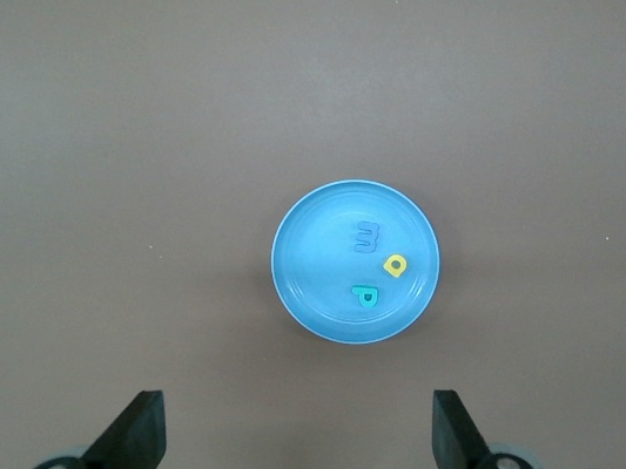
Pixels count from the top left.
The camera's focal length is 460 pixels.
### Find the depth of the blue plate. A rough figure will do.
It's roughly 56cm from the lens.

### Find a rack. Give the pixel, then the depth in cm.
I can't see the rack here.

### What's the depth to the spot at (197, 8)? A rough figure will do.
Approximately 53cm.

